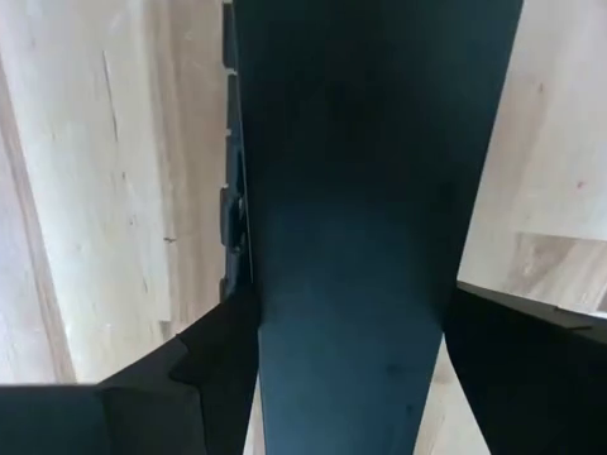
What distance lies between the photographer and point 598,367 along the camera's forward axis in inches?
2.36

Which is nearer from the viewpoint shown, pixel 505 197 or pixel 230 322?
pixel 230 322

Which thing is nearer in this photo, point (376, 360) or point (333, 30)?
point (333, 30)

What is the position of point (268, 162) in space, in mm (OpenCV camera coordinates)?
(-7, -13, 84)

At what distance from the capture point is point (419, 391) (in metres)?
0.11

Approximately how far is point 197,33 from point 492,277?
13.5 centimetres

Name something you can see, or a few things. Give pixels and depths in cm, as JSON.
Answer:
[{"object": "black duct", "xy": [368, 216], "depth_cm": 8.9}]

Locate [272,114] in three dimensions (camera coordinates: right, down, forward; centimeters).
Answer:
(-0.6, -2.2, 7.9)

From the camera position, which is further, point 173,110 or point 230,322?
point 173,110

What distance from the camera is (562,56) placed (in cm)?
12.1

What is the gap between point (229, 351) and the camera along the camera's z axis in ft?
0.24

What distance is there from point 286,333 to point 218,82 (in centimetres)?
8.1

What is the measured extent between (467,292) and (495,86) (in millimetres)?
44

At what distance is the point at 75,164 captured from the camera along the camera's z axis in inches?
5.79

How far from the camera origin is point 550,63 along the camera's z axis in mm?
122

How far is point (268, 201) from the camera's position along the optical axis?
3.47 inches

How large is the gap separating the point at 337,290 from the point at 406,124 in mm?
42

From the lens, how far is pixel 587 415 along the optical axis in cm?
6.2
